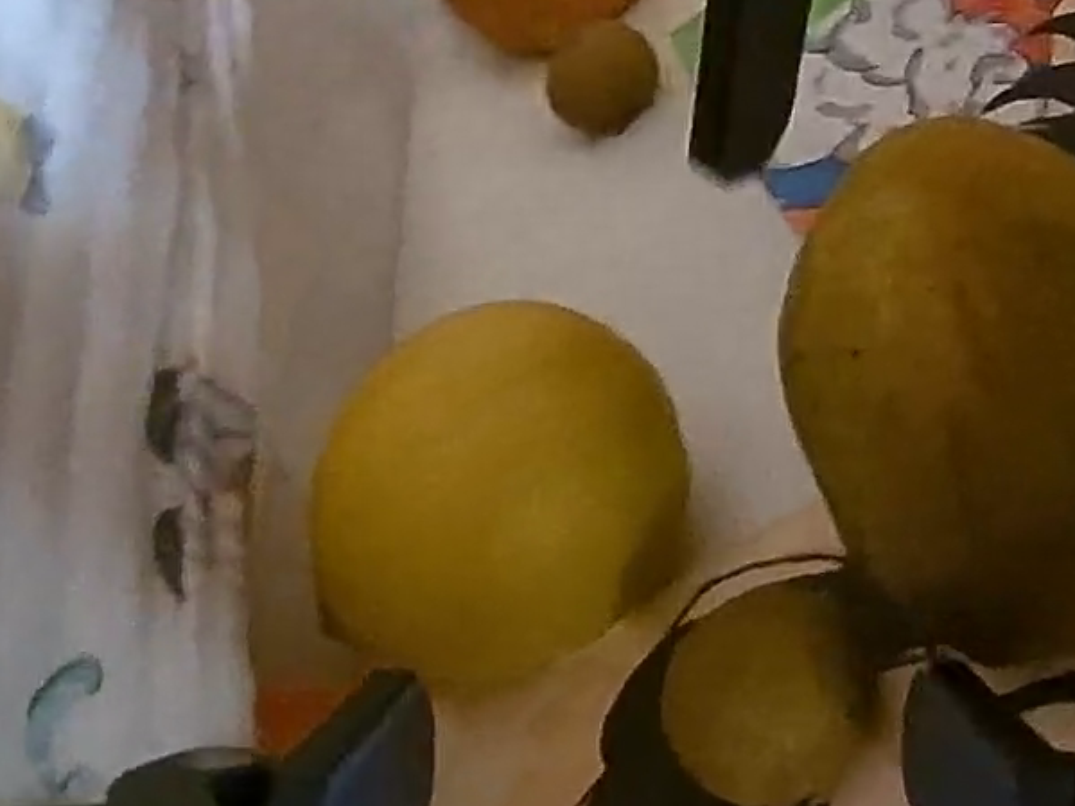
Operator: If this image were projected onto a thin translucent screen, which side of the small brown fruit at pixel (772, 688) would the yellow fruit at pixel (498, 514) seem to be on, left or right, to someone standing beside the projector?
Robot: Left.
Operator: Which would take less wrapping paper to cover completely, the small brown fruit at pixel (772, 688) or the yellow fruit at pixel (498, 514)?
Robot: The small brown fruit.
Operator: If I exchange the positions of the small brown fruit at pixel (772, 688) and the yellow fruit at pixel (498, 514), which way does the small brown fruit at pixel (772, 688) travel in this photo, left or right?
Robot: Left.
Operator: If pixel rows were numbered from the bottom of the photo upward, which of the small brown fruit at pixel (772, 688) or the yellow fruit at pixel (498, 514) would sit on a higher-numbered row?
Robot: The yellow fruit.
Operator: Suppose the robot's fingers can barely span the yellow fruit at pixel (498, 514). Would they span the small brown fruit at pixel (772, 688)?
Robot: Yes.
